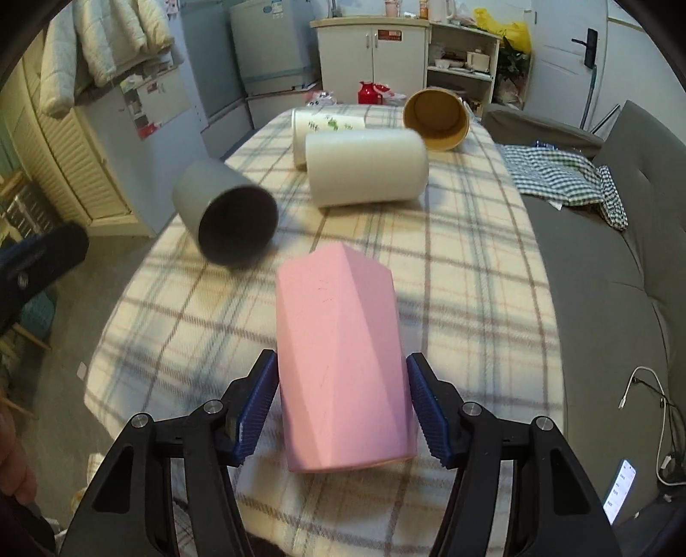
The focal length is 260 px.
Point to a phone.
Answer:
(620, 493)

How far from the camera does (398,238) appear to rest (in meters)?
0.216

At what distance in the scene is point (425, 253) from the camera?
204mm

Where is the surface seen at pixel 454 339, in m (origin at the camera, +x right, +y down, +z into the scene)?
(0.073, 0.034, 0.161)

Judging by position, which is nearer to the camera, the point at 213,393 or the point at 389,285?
the point at 389,285

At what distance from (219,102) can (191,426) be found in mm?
1927

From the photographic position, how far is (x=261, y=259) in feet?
0.697

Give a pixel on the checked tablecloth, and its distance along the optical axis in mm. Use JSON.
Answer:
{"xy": [472, 266], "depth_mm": 194}

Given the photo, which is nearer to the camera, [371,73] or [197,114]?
[197,114]

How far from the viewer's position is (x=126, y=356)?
0.163 meters

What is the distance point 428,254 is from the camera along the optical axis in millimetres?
204

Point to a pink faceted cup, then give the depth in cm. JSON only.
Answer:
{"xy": [339, 364], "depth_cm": 9.2}

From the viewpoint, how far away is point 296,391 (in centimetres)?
9.2

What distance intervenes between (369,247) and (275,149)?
23.5 cm

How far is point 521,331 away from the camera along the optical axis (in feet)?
0.520

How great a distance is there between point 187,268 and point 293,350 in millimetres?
173

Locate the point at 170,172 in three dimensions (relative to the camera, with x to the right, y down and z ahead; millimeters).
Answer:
(-884, -590, 1041)

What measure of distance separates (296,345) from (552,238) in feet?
2.146

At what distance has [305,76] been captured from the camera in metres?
1.367

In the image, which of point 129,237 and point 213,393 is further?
point 129,237
